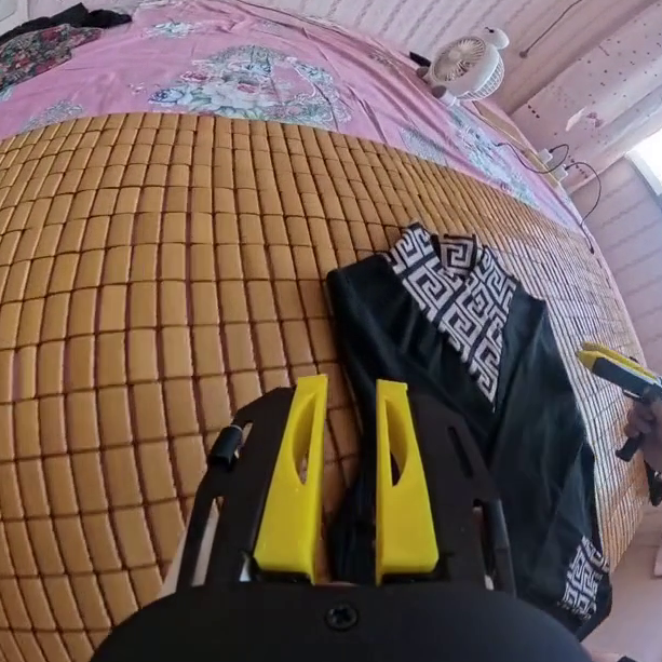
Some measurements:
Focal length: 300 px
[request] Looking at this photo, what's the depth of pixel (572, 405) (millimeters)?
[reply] Approximately 357 mm.
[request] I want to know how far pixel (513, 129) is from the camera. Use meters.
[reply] Around 1.082 m.
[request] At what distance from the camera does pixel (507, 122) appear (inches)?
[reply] Maybe 43.2 in.
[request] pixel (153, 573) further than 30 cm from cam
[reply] No.
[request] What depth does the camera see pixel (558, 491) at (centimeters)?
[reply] I'd estimate 28.2 cm.
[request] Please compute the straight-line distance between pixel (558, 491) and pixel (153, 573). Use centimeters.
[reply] Somewhere around 44.1 cm.
